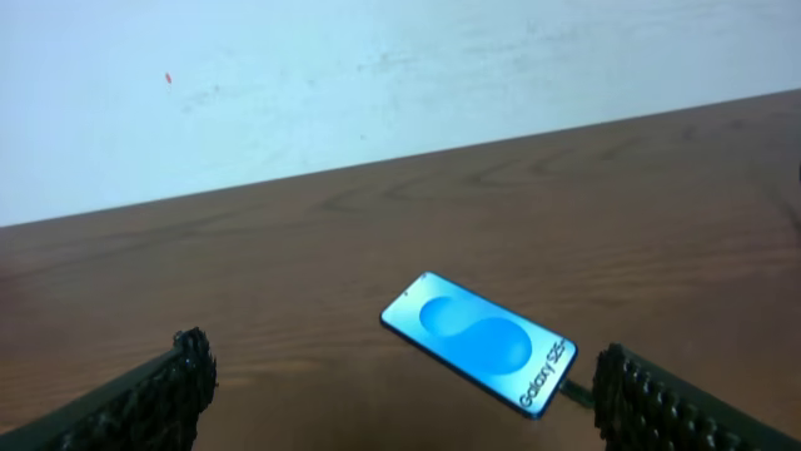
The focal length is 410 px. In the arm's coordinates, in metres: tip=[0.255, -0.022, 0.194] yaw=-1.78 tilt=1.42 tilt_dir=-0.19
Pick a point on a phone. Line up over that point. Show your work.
Phone: at (505, 352)
Where the gripper would land: below the image
Offset right in the image: about 0.061 m
Offset up in the image: about 0.148 m
Image right, in the arm's axes = (cos(yaw), sin(yaw)) = (cos(-1.78), sin(-1.78)) = (-0.208, -0.978)
Image up, in the arm's axes = (-sin(yaw), cos(yaw)) = (0.978, -0.208)
Move = offset right * image right + offset up * image up = 0.061 * (-0.208, -0.978) + 0.148 * (0.978, -0.208) = (0.132, -0.090) m
New position = tip + move = (0.255, -0.022) + (0.132, -0.090) = (0.387, -0.112) m
Length of the move = sqrt(0.132^2 + (-0.090)^2) = 0.160 m
Lined up already (within 0.02 m)? 0.160 >= 0.02, so no
